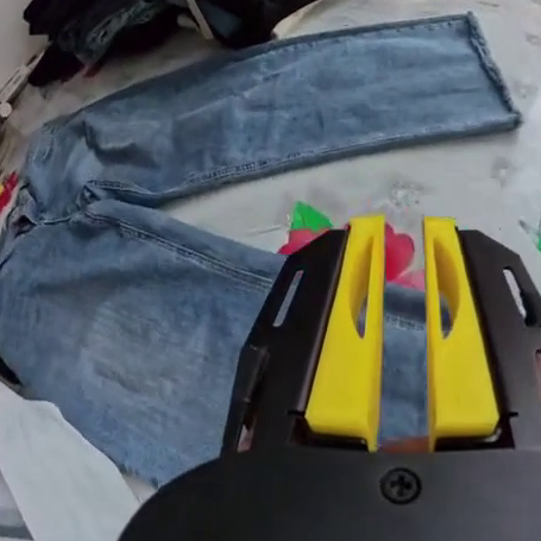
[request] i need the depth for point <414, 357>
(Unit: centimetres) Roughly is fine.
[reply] Around 24 centimeters
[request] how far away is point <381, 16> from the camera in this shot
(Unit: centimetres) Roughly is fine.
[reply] Around 42 centimeters
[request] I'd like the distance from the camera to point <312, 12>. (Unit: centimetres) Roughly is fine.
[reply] Around 48 centimeters
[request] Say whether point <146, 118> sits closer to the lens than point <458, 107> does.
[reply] No
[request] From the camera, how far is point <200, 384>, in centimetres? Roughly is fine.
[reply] Around 32 centimeters
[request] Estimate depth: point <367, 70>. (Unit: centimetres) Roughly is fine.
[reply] Around 37 centimeters
